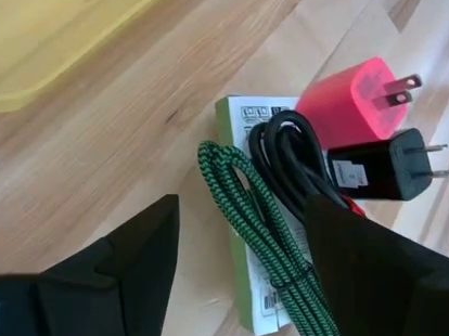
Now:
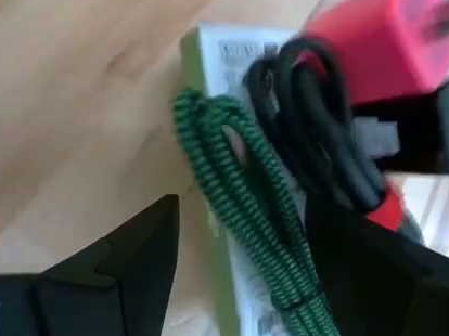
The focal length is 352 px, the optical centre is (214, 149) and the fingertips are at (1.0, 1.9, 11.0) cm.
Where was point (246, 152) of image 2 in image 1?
[248, 183]
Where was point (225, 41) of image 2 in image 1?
[244, 106]
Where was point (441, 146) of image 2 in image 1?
[395, 180]
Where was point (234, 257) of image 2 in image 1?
[249, 248]
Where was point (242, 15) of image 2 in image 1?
[261, 82]
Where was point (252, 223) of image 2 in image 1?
[253, 229]
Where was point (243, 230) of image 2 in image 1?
[248, 233]
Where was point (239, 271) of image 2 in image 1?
[250, 261]
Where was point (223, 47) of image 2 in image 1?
[243, 110]
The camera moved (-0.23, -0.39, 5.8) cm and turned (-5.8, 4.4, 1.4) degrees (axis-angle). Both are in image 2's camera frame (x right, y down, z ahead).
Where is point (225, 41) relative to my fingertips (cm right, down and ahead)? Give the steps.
In image 1: (244, 106)
Lens distortion: small
Corrected for the turn = (244, 106) rotated by (5.8, -4.4, -1.4) degrees = (216, 69)
Disparity in y = 69 - 41 = 28 px
Pixels from centre = 69 - 149 = -80 px
Depth = (focal length * move down - pixels from centre * move ahead) / disparity = (352 * (-0.39) - (-80) * 5.8) / 28 = (-137.28 - (-464)) / 28 = 326.72 / 28 = 11.7 cm
Right of the camera = (x - centre x) * depth / focal length = (225 - 214) * 11.7 / 352 = 0.4 cm
Down from the camera = (y - centre y) * depth / focal length = (41 - 149) * 11.7 / 352 = -3.6 cm
From the fingertips = (right, down, depth) - fingertips = (0.4, -3.6, 11.7) - (1.0, 1.9, 11.0) = (-0.6, -5.5, 0.7) cm
Is that point where the fingertips would close? no
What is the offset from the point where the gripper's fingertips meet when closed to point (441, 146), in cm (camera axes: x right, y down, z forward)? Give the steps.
In image 1: (395, 180)
Lens distortion: small
Corrected for the turn = (395, 180) rotated by (5.8, -4.4, -1.4) degrees = (362, 140)
Disparity in x = 362 - 441 = -79 px
Pixels from centre = 362 - 214 = 148 px
Depth = (focal length * move right - pixels from centre * move ahead) / disparity = (352 * (-0.23) - 148 * 5.8) / (-79) = (-80.96 - 858.4) / (-79) = -939.36 / (-79) = 11.9 cm
Right of the camera = (x - centre x) * depth / focal length = (441 - 214) * 11.9 / 352 = 7.7 cm
Down from the camera = (y - centre y) * depth / focal length = (146 - 149) * 11.9 / 352 = -0.1 cm
From the fingertips = (right, down, depth) - fingertips = (7.7, -0.1, 11.9) - (1.0, 1.9, 11.0) = (6.7, -2.0, 0.9) cm
Is that point where the fingertips would close? no
